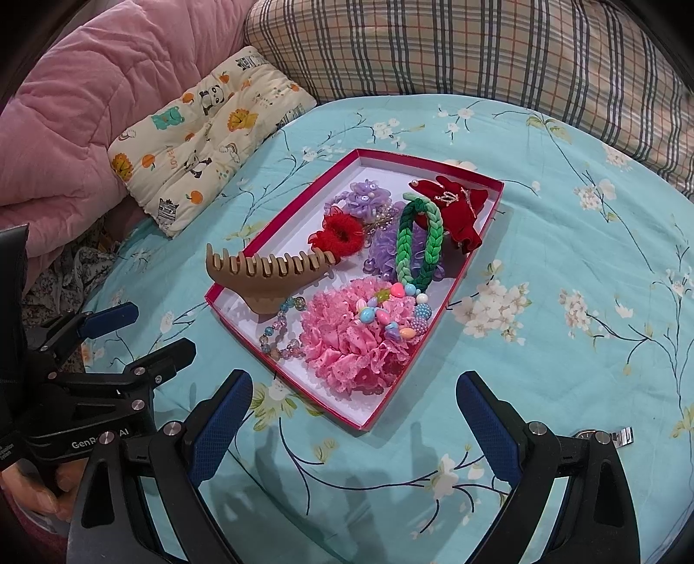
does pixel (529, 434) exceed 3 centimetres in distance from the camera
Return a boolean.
true
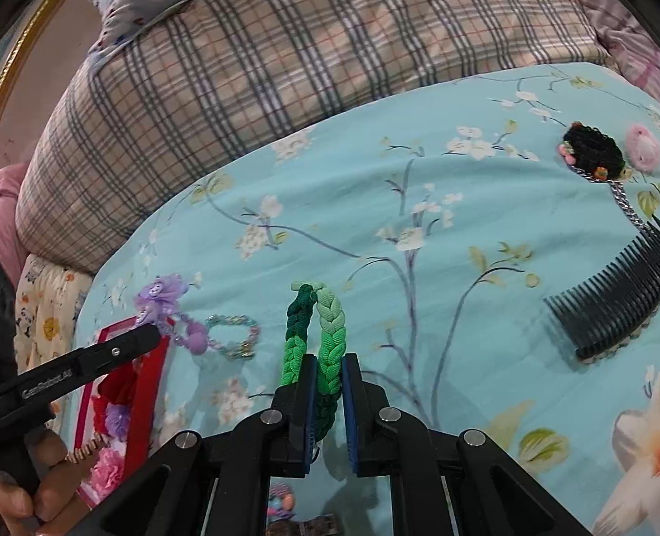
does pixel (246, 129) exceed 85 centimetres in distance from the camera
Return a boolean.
false
